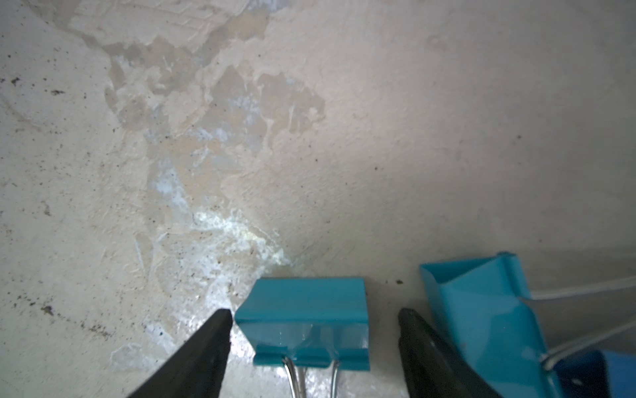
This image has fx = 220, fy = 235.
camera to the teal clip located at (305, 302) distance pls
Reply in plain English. It's about 88 millimeters away.
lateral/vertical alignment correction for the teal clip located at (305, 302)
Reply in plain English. Go 4 millimeters left and 14 millimeters up.
